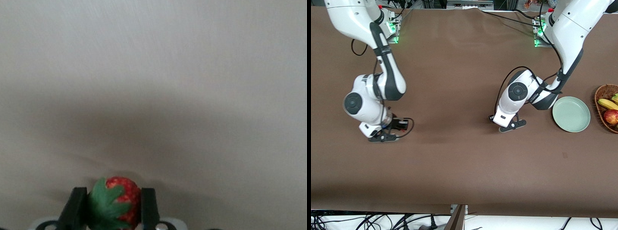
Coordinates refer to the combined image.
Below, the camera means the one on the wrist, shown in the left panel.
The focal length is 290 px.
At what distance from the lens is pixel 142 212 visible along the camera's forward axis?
5.48 inches

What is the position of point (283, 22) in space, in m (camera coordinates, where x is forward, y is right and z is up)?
(0.171, 0.075, 0.054)

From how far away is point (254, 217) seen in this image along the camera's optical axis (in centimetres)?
19.3

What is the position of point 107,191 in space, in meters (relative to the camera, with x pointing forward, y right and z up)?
(0.144, -0.023, -0.037)

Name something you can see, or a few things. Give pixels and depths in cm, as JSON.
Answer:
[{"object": "red strawberry", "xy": [119, 209], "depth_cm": 14.1}]

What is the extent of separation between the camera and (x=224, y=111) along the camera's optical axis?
178 millimetres

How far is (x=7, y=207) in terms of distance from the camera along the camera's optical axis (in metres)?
0.178

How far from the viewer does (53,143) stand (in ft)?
0.567

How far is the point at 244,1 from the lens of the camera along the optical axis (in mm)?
167

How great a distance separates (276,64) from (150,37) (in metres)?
0.076

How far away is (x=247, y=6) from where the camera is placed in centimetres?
16.8

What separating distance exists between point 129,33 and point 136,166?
79 millimetres

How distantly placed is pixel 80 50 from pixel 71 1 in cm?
2.8

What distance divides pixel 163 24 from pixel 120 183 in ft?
0.296

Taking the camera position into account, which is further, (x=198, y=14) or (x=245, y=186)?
(x=245, y=186)

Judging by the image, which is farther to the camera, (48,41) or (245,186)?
(245,186)

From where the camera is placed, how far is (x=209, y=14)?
6.56 inches

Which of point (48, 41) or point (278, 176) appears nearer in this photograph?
point (48, 41)
